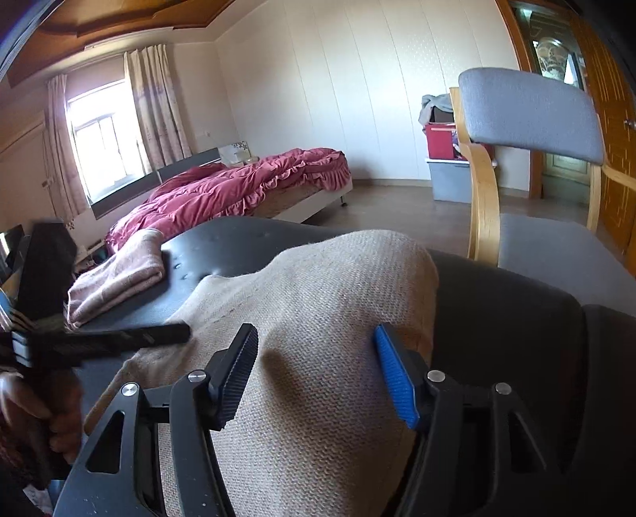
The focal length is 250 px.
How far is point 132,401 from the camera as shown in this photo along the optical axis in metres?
0.05

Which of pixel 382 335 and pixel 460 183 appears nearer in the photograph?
pixel 382 335

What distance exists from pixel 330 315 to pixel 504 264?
1.335 ft

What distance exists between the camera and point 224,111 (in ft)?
9.58

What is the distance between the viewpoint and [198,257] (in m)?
0.46

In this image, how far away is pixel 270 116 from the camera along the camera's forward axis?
8.916ft

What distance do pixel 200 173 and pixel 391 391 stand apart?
9.400 feet

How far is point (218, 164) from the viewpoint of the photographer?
2615mm

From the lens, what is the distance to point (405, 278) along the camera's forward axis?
5.65 inches

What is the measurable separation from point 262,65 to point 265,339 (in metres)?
3.45

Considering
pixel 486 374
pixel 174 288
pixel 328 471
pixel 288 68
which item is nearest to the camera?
pixel 328 471

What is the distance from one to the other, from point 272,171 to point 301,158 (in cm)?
34.5

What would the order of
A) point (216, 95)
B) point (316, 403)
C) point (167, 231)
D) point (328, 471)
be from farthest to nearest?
point (216, 95), point (167, 231), point (316, 403), point (328, 471)

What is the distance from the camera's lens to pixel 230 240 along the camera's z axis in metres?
0.49

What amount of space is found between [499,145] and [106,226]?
10.284 feet

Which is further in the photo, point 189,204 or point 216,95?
point 216,95

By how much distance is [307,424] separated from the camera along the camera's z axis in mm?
86

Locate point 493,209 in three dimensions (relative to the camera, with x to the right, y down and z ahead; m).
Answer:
(0.234, -0.076, 0.251)

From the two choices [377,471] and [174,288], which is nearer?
[377,471]

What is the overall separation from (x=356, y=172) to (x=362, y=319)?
8.744ft

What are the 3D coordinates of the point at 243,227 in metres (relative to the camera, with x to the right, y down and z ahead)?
(-0.159, -0.091, 0.542)

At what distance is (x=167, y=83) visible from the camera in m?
2.06

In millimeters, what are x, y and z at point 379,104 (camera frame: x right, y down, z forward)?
(629, -1564, 1927)
